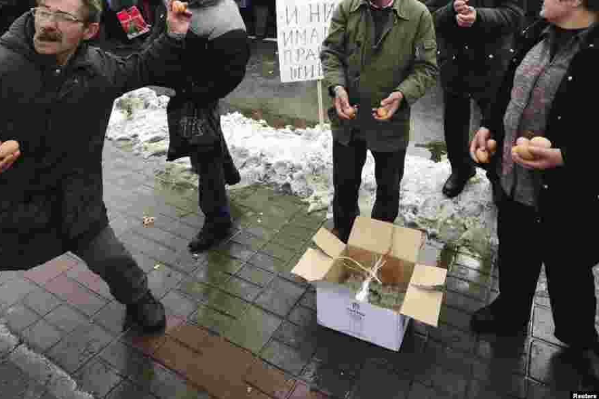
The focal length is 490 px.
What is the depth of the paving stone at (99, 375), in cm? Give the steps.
Endpoints: (75, 372), (119, 383)
Physical span: about 25.5 cm
Span in pixels = sqrt((119 - 75)^2 + (383 - 372)^2) = 45 px
Depth = focal length * physical span / span in pixels = 490 * 25.5 / 45 = 277.7 cm
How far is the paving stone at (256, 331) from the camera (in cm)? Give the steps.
Endpoints: (229, 319), (270, 339)
Physical span: about 28.5 cm
Span in pixels = sqrt((270 - 229)^2 + (339 - 319)^2) = 46 px
Depth = focal length * physical span / span in pixels = 490 * 28.5 / 46 = 303.6 cm
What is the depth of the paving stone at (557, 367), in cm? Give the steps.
Endpoints: (528, 376), (581, 376)
Physical span: about 29.1 cm
Span in pixels = 581 - 528 = 53 px
Depth = focal length * physical span / span in pixels = 490 * 29.1 / 53 = 269.0 cm
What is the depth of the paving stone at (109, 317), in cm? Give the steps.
Endpoints: (111, 301), (111, 334)
Physical span: about 21.9 cm
Span in pixels = 334 - 301 = 33 px
Depth = focal length * physical span / span in pixels = 490 * 21.9 / 33 = 325.2 cm
